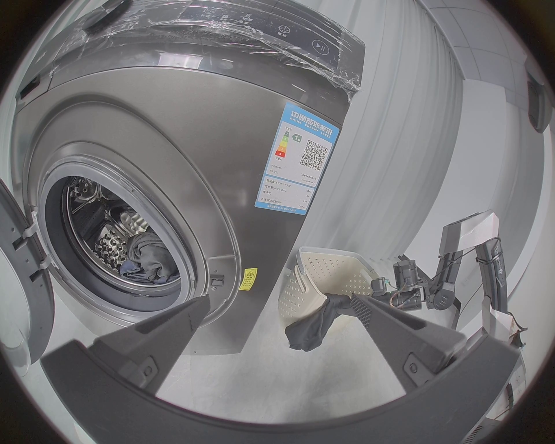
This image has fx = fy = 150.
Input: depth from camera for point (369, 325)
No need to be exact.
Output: It's roughly 3 inches from the lens.
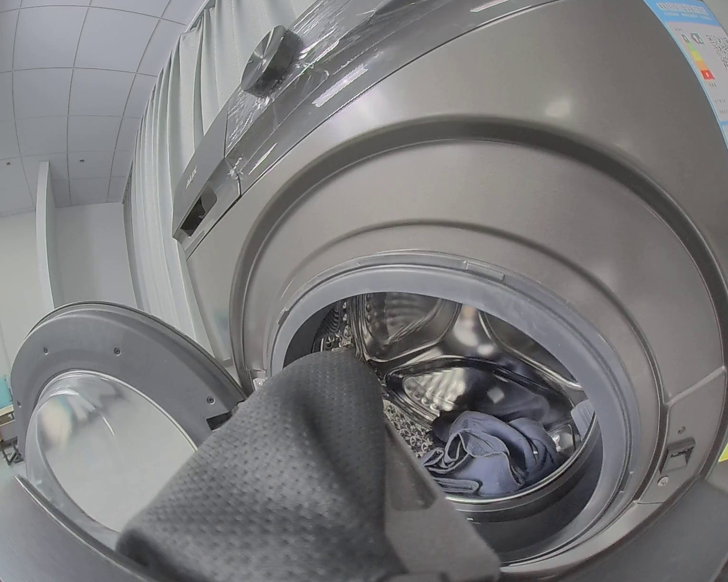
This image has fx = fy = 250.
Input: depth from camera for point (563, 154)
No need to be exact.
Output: It's roughly 3 inches from the lens.
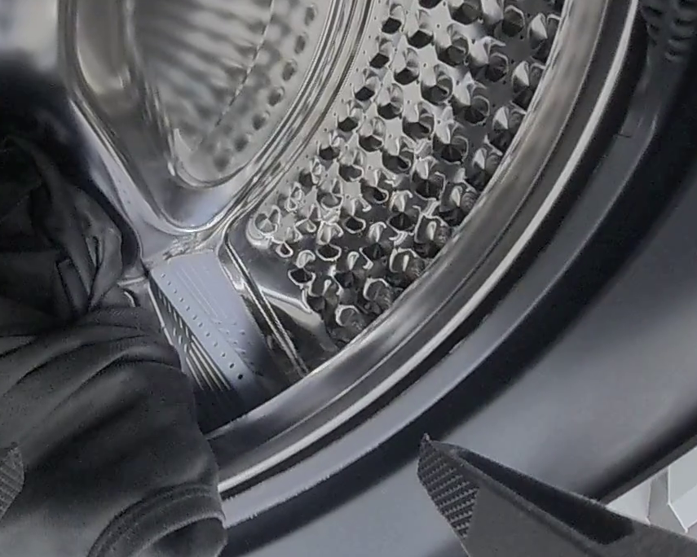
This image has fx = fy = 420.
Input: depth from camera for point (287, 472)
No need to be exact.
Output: It's roughly 7 inches from the lens.
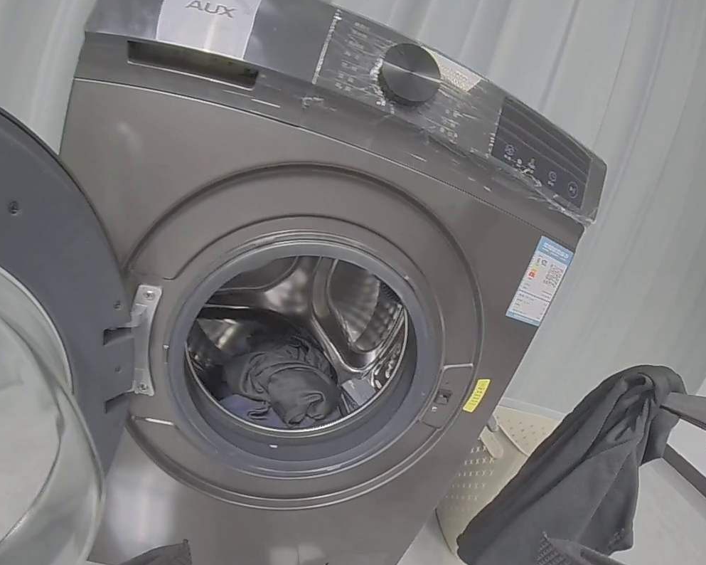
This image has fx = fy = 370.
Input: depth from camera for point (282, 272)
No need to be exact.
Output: It's roughly 26 inches from the lens.
